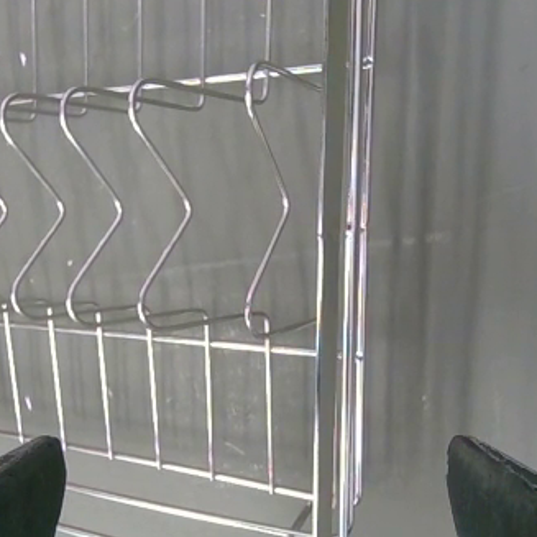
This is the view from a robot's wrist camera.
(1) How far off is the dish rack located at (79,176) from the hand's fingertips?
(1) 0.042 m
(2) 0.131 m
(3) 0.232 m
(4) 0.074 m
Solution: 3
